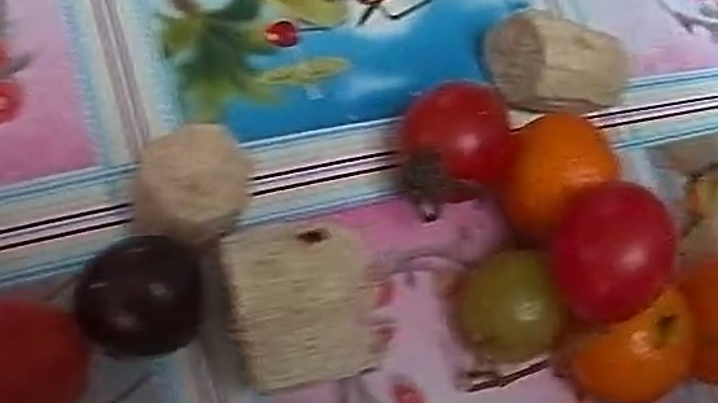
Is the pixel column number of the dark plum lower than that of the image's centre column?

yes

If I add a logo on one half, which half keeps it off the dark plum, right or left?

right

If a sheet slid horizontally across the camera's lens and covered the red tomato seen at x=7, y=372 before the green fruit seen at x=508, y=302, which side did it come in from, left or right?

left

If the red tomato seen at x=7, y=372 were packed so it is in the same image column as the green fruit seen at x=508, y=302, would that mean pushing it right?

yes

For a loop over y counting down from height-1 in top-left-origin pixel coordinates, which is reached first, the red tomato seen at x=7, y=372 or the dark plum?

the red tomato

